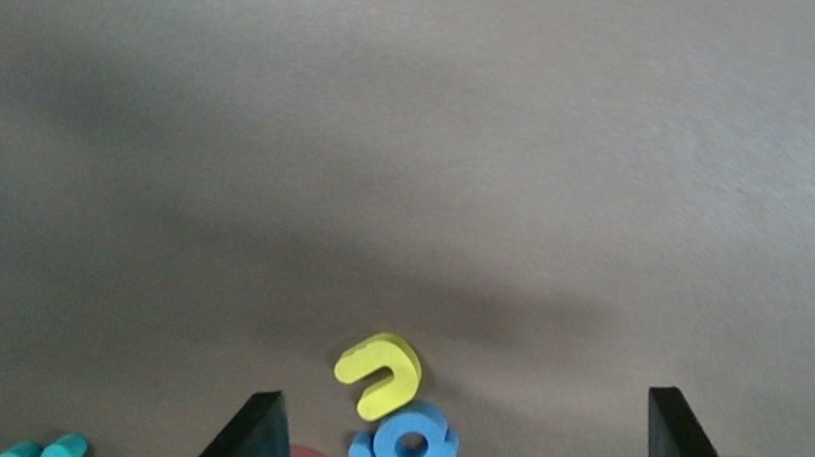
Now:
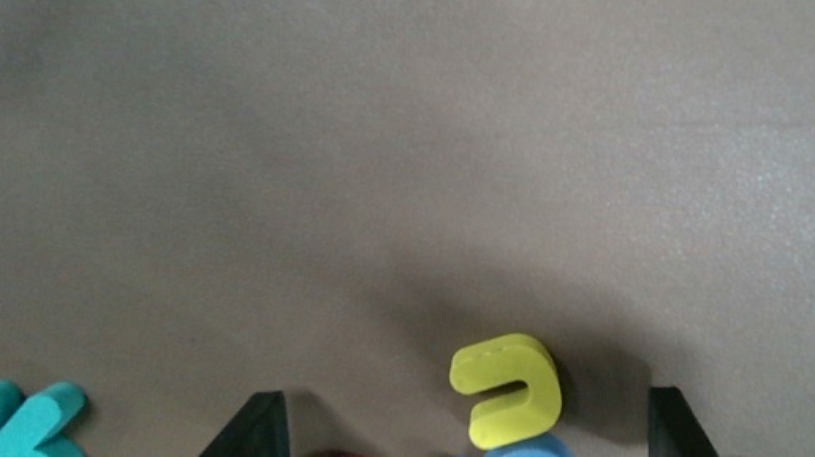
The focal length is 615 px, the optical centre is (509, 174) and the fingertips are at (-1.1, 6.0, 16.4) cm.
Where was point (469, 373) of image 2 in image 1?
[348, 368]
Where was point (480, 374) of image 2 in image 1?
[355, 367]
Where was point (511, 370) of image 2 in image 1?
[376, 360]
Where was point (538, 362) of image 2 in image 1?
[395, 350]
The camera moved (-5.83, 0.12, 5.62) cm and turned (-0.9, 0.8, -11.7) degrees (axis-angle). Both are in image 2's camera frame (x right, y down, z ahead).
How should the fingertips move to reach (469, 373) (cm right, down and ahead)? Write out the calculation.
Same point in image 1: (348, 368)
Lens distortion: small
Corrected for the turn = (348, 368) rotated by (0.9, -0.8, 11.7) degrees = (304, 321)
Disparity in x = 304 - 469 = -165 px
Pixels from centre = 304 - 509 = -205 px
Depth = (focal length × move right - pixels from centre × move ahead) / disparity = (615 × (-5.83) - (-205) × 5.62) / (-165) = (-3585.45 - (-1152.1)) / (-165) = -2433.35 / (-165) = 14.7 cm
Right of the camera = (x - centre x) × depth / focal length = (469 - 509) × 14.7 / 615 = -1.0 cm
Down from the camera = (y - centre y) × depth / focal length = (373 - 174) × 14.7 / 615 = 4.8 cm
Offset = (right, down, depth) - fingertips = (-1.0, 4.8, 14.7) - (-1.1, 6.0, 16.4) = (0.1, -1.2, -1.7) cm
Is that point where the fingertips would close? maybe
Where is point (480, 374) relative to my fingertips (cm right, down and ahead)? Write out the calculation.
Same point in image 1: (355, 367)
Lens distortion: small
Corrected for the turn = (355, 367) rotated by (0.9, -0.8, 11.7) degrees = (312, 321)
Disparity in x = 312 - 480 = -168 px
Pixels from centre = 312 - 509 = -197 px
Depth = (focal length × move right - pixels from centre × move ahead) / disparity = (615 × (-5.83) - (-197) × 5.62) / (-168) = (-3585.45 - (-1107.14)) / (-168) = -2478.31 / (-168) = 14.8 cm
Right of the camera = (x - centre x) × depth / focal length = (480 - 509) × 14.8 / 615 = -0.7 cm
Down from the camera = (y - centre y) × depth / focal length = (374 - 174) × 14.8 / 615 = 4.8 cm
Offset = (right, down, depth) - fingertips = (-0.7, 4.8, 14.8) - (-1.1, 6.0, 16.4) = (0.4, -1.2, -1.6) cm
Is that point where the fingertips would close? maybe
